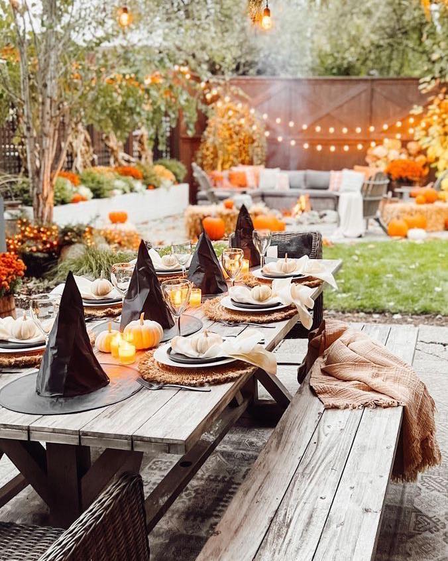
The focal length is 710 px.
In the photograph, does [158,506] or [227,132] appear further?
[227,132]

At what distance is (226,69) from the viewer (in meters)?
12.5

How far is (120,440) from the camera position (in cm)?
181

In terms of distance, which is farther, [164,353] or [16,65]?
[16,65]

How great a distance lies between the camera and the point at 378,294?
21.3 ft

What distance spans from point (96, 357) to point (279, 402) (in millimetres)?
1400

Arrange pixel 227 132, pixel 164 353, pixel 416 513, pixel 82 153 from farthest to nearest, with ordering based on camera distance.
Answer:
1. pixel 227 132
2. pixel 82 153
3. pixel 416 513
4. pixel 164 353

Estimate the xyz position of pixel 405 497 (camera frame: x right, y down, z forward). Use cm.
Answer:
(75, 89, 294)

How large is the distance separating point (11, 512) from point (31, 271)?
439cm

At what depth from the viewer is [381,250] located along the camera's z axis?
28.9 feet

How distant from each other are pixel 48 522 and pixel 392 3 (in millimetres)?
15083

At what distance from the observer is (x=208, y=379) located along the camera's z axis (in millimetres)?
2135

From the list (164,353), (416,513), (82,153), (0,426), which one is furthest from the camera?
(82,153)

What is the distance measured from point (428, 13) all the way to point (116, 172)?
23.8ft

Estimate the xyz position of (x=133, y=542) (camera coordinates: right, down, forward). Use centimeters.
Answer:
(-21, 61, 165)

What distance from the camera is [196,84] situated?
890cm

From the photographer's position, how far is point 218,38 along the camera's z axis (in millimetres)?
10375

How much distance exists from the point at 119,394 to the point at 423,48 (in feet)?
50.8

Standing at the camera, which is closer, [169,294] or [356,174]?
[169,294]

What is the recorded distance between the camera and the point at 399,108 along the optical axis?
13.7m

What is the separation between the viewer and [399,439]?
276 cm

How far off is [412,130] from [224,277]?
1082 cm

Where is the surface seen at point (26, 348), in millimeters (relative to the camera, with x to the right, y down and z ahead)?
(-650, 224, 2350)
